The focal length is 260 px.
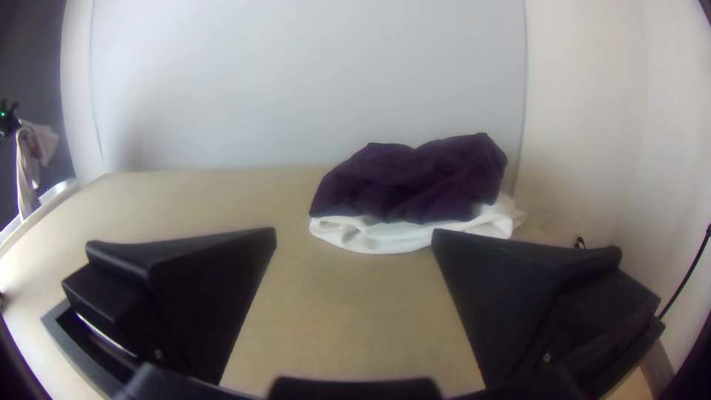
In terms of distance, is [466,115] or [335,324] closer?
[335,324]

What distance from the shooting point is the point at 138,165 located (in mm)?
786

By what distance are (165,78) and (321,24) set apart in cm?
57.6

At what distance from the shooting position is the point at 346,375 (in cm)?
15.0

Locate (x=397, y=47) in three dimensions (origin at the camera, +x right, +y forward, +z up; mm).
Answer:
(113, 641, 337)

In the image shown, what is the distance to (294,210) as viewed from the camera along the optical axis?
39.5cm

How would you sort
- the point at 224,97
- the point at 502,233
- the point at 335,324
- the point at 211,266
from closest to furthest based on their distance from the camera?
the point at 211,266, the point at 335,324, the point at 502,233, the point at 224,97

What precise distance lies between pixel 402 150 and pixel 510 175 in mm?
605

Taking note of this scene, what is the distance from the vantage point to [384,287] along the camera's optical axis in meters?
0.24

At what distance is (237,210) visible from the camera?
1.296ft

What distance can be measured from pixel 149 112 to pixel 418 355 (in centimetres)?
105.2

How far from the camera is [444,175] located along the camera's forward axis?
304 millimetres

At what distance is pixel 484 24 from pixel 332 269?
75.7cm

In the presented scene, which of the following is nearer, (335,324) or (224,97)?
(335,324)

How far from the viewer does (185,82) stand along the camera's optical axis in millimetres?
670

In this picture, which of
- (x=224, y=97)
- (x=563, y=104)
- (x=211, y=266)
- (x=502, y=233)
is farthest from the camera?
(x=224, y=97)

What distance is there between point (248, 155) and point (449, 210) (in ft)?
2.21

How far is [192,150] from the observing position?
761 mm

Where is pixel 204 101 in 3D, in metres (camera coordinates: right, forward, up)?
(-0.490, 0.697, 0.222)

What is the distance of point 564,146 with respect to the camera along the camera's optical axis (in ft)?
1.83

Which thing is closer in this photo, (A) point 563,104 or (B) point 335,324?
(B) point 335,324

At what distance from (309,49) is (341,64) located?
0.329ft

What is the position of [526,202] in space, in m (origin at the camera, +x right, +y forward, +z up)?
(0.587, 0.730, -0.113)
